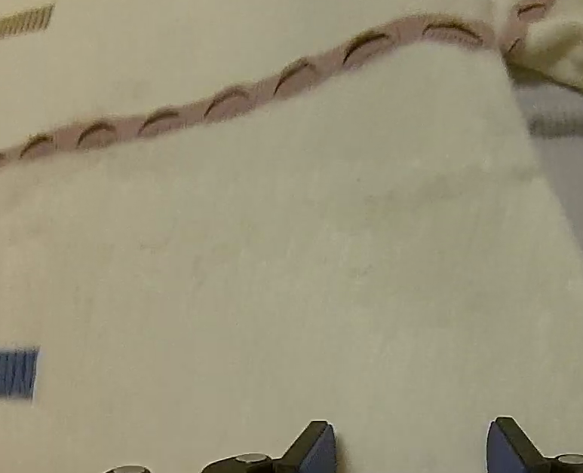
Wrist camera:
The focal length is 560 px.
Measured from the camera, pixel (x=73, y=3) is 32 centimetres away.
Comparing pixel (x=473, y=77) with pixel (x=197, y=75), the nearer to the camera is pixel (x=473, y=77).
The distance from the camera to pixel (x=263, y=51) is 26 centimetres.
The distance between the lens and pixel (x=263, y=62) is 25 centimetres.
